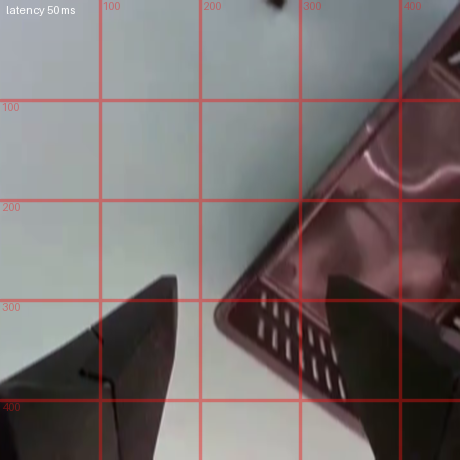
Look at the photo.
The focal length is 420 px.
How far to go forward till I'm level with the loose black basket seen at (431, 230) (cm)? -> 8.6cm.
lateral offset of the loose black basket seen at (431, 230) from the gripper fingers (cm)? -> Right: 8.6cm.
